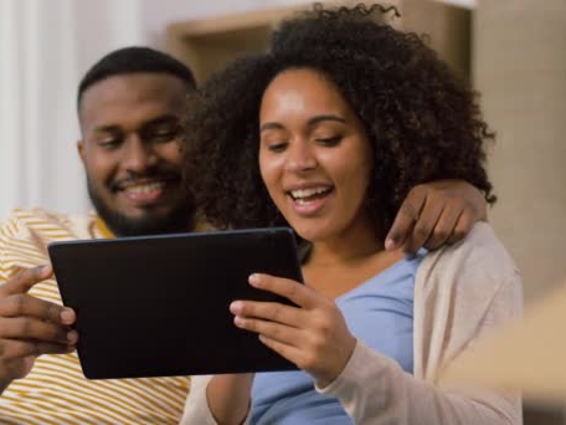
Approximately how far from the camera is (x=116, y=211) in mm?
1993

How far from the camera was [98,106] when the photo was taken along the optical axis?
1.99m

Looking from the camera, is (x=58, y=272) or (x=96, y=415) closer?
(x=58, y=272)

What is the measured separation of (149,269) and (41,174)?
4.55ft

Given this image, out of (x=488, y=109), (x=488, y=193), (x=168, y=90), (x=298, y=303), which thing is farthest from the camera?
(x=488, y=109)

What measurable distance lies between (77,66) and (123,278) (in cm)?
149

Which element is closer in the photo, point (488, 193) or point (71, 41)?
point (488, 193)

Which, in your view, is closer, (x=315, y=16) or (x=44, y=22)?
(x=315, y=16)

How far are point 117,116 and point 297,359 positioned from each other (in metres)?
0.89

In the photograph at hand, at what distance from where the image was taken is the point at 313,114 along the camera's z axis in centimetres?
153

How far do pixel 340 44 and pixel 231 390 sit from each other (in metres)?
0.54

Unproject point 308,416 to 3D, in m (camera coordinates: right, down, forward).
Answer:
(0.03, 0.28, 1.48)

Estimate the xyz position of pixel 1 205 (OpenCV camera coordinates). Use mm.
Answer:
(-667, -16, 2555)

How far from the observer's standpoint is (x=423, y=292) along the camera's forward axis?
4.66 feet

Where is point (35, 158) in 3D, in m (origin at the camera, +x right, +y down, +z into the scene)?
(-0.60, -0.13, 2.61)

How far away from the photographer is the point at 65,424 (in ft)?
5.71

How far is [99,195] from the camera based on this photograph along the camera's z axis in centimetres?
201

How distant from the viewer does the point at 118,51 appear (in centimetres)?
207

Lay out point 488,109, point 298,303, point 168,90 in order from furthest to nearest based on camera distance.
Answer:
point 488,109 > point 168,90 > point 298,303

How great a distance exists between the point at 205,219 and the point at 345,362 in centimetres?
76

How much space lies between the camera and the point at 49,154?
2.66m

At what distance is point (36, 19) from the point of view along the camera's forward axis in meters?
2.63

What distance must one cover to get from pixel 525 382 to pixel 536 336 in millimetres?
38
